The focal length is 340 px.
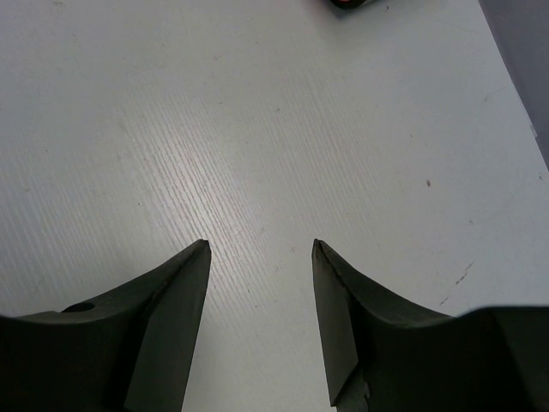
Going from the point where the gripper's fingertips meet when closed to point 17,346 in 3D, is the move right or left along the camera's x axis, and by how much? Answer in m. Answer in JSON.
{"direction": "left", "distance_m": 0.027}

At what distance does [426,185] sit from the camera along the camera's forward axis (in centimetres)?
36.7

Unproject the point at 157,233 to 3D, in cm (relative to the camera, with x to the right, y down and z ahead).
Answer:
(-9.0, 1.7, 25.6)

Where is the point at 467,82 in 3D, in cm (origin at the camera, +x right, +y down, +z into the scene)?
(24.3, -16.1, 41.8)

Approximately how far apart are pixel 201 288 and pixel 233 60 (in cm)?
23.6

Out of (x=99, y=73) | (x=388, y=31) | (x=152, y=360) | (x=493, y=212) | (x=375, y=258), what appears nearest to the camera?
(x=152, y=360)

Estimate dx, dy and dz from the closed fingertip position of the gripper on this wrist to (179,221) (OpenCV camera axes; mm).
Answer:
(-68, -9, 115)

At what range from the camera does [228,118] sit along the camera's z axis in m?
0.291

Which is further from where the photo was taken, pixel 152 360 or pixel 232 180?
pixel 232 180

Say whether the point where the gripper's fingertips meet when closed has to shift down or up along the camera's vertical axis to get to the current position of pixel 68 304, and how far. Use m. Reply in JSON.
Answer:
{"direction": "down", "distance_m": 0.047}

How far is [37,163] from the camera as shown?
233 mm

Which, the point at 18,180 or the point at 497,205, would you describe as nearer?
the point at 18,180

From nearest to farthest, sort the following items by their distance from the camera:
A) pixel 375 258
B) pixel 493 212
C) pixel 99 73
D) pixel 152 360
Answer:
1. pixel 152 360
2. pixel 99 73
3. pixel 375 258
4. pixel 493 212

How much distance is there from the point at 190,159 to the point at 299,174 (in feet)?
0.326

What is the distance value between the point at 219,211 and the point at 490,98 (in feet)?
1.274

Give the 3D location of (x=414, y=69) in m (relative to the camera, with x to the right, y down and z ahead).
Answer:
(0.162, -0.164, 0.385)

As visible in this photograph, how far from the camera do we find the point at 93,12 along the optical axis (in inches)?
10.26

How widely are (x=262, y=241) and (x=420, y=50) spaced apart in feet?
0.992

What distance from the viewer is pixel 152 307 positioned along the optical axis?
0.263 feet

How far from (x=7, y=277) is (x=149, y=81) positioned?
0.572 ft

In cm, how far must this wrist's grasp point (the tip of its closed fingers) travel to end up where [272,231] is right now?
14.2

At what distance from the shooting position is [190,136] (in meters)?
0.276

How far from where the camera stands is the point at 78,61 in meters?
0.252

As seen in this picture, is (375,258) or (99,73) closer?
(99,73)

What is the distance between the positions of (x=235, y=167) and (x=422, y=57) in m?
0.274

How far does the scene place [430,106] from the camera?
386mm

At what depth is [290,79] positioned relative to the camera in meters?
0.320
